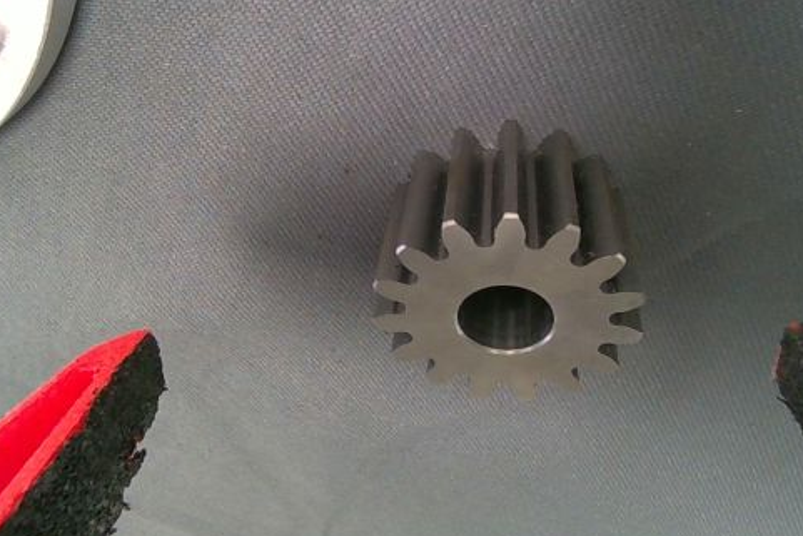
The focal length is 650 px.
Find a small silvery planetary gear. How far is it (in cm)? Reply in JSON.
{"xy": [505, 244], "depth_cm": 9.0}
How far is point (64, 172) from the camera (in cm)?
12.4
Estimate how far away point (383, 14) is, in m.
0.098
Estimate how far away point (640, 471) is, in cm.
16.2
